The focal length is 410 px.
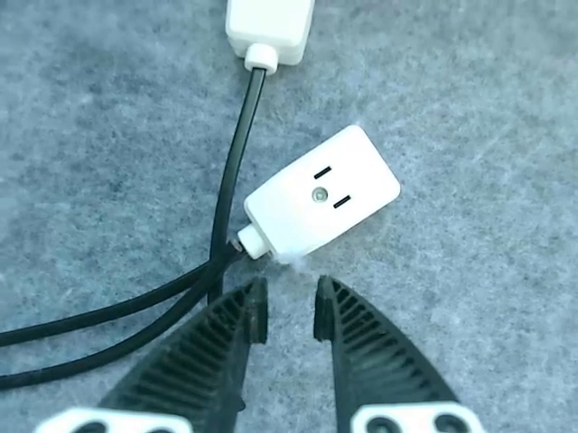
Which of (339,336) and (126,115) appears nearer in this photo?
(339,336)

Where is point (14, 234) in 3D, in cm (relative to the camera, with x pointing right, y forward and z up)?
(-10.6, 15.3, -0.6)

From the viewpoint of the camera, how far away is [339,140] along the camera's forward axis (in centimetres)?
13.8

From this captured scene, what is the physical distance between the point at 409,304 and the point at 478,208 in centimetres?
4.4

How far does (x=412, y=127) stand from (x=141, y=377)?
4.89 inches

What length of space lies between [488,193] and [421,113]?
4.0 cm

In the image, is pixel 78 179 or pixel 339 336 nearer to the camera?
pixel 339 336

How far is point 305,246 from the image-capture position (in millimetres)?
134

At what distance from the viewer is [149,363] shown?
0.291ft

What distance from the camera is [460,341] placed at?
15.1 centimetres

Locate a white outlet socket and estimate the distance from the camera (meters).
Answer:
[321, 191], 0.137 meters

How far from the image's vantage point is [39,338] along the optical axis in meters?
0.150

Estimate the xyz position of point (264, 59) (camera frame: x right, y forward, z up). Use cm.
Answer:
(-1.2, 14.4, 5.6)

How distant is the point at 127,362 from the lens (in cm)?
15.1

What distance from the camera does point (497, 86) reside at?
0.515ft

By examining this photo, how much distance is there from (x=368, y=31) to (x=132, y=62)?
92 mm

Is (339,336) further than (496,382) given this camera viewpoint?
No

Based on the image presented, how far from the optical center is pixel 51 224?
0.153 m
